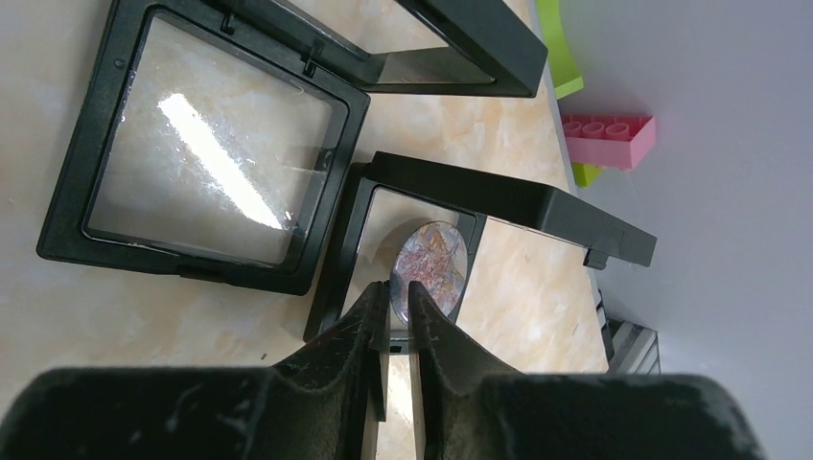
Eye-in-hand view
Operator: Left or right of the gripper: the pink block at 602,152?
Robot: Right.
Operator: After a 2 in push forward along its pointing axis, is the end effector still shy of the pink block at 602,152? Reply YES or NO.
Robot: YES
